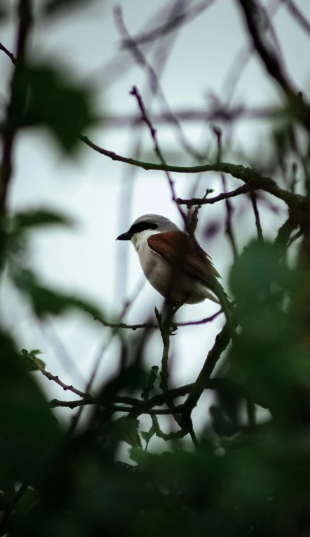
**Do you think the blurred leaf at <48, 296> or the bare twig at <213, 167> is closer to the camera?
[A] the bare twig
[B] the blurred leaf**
[B]

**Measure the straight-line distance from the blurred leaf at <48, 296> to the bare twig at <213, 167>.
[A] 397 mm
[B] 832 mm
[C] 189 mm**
[A]

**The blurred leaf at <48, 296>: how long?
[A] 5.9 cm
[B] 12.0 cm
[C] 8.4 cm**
[C]

